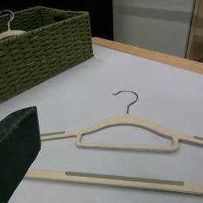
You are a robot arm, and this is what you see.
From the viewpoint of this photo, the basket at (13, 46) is 37.9 cm away.
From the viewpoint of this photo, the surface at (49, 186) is 23.5 cm away.
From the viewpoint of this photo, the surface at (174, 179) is 22.1 cm away.
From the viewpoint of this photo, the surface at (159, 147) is 25.8 cm away.
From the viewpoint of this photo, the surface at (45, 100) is 39.2 cm away.
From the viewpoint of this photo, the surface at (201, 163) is 23.3 cm away.
